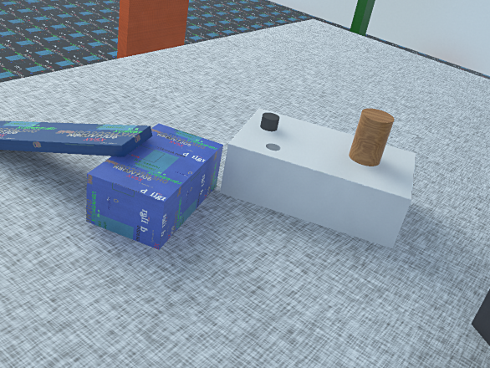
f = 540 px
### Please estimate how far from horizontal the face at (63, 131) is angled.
Approx. 16 degrees

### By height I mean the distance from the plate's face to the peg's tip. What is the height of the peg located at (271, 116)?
Approx. 1.3cm

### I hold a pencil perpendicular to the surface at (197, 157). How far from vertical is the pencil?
Approx. 0 degrees

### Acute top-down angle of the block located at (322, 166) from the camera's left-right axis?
Approx. 18 degrees

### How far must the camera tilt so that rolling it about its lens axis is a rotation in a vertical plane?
Approx. 31 degrees

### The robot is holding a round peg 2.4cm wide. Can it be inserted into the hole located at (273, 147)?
No

